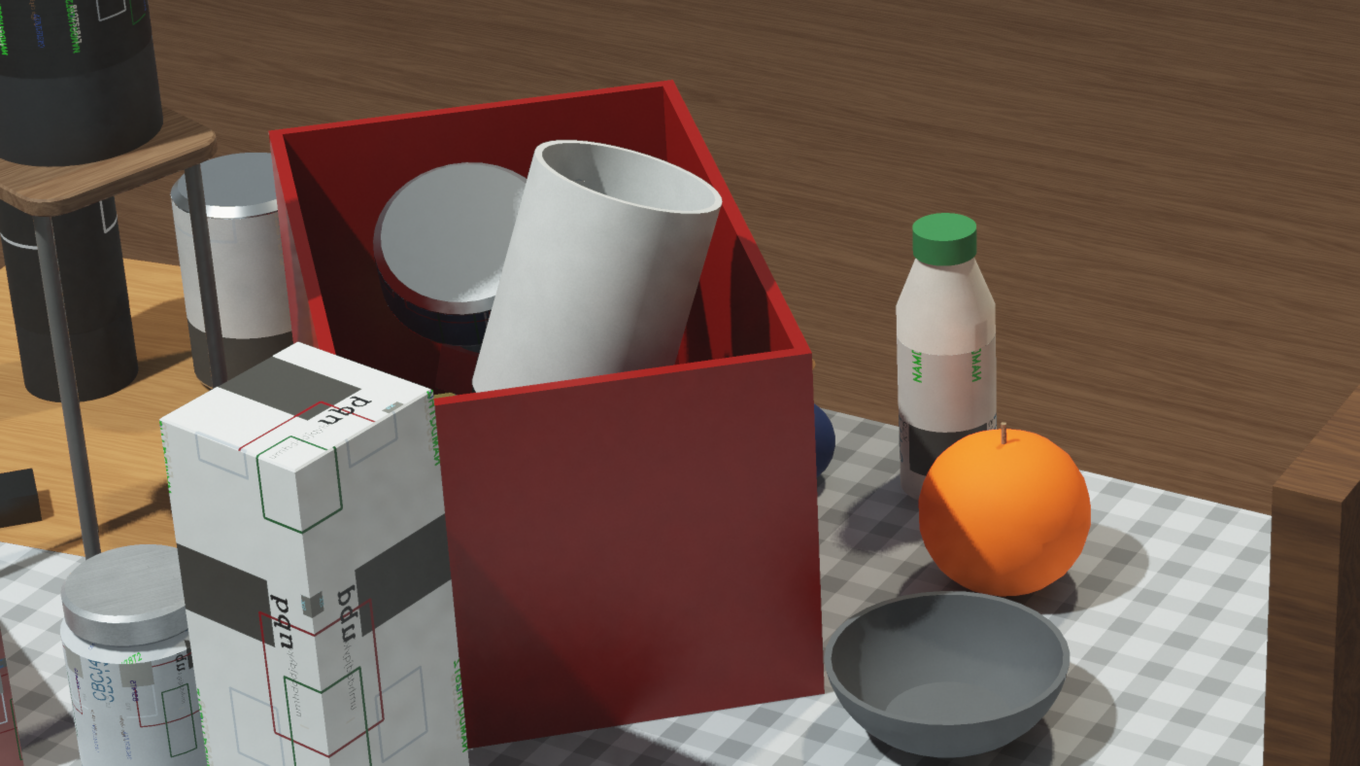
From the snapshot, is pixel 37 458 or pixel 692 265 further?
pixel 37 458

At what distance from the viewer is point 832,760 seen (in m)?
1.475

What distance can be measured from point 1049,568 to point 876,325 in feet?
5.510

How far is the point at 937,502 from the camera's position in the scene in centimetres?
155.7

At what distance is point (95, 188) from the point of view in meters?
1.421

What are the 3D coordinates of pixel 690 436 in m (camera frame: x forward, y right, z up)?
(1.446, 0.004, -0.023)

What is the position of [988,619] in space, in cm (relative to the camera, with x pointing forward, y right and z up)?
(151.8, 13.6, -10.4)

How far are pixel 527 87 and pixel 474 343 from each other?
86.59 inches

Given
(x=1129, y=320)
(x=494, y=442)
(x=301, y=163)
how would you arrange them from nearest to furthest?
(x=494, y=442)
(x=301, y=163)
(x=1129, y=320)

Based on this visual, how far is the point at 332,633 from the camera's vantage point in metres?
1.327

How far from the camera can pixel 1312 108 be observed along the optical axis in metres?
3.609

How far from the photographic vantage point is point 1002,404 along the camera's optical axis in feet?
10.105

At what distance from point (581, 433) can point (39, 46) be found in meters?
0.273

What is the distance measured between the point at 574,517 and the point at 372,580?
0.457 ft

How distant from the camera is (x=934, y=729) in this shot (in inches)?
56.45

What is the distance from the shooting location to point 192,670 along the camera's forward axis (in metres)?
1.417

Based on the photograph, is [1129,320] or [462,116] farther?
[1129,320]
